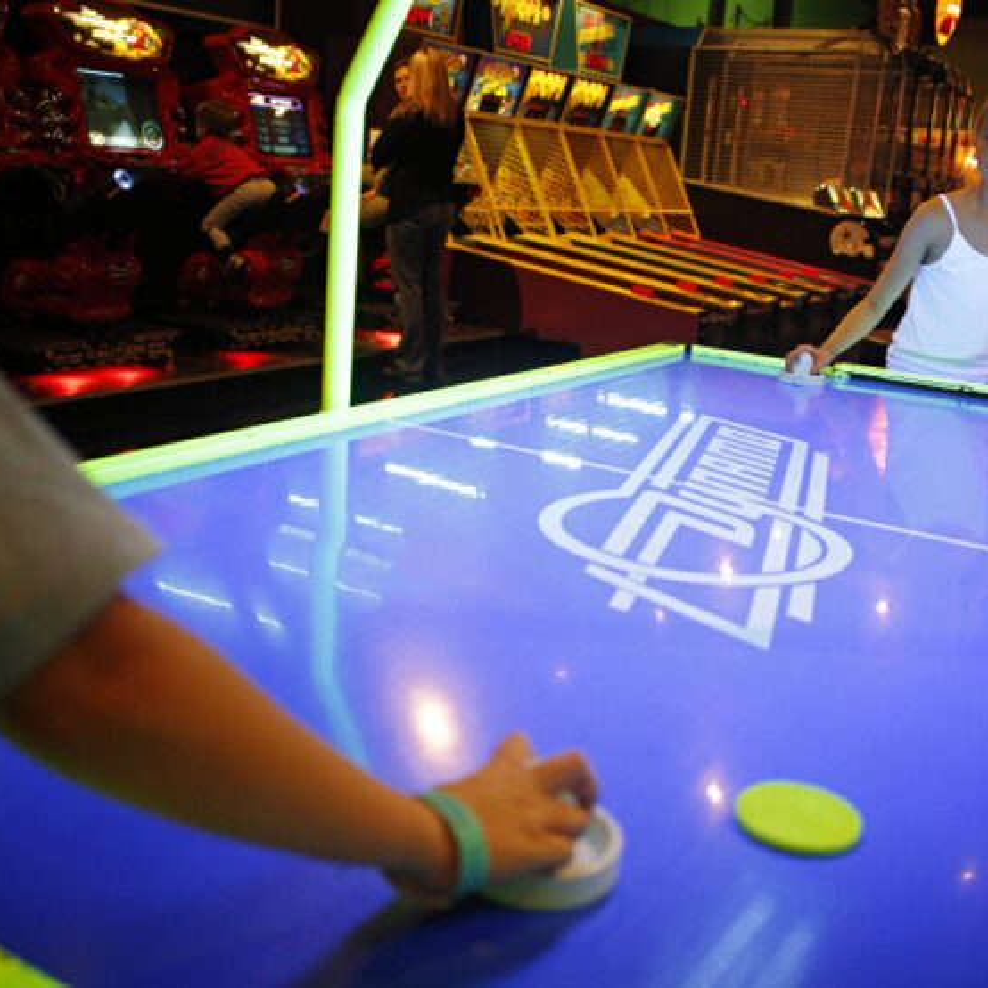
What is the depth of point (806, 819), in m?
0.871
